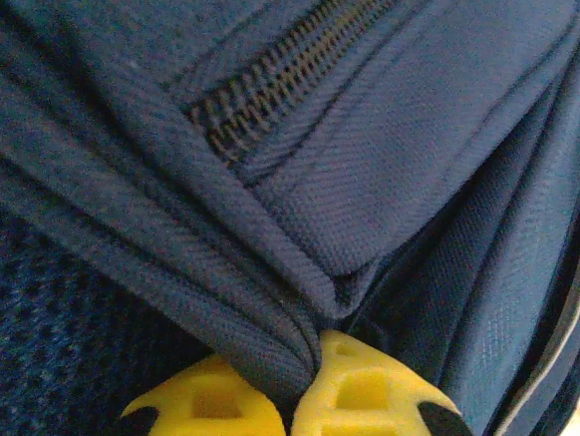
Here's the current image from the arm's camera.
- how far apart the spot at 376,353 and the spot at 195,410
A) 22 millimeters B) 92 millimeters C) 58 millimeters D) 36 millimeters
- D
- camera to the spot at 376,353 distance pls
A) 226 millimeters B) 133 millimeters C) 46 millimeters D) 78 millimeters
- D
- If I'm looking through this camera, how far away is the spot at 400,400?
A) 36 millimeters B) 63 millimeters
- B
- Range to the spot at 250,330?
A) 65 millimeters B) 99 millimeters
- A
- please estimate depth for the spot at 195,410
A) 96 millimeters B) 144 millimeters C) 64 millimeters
- C
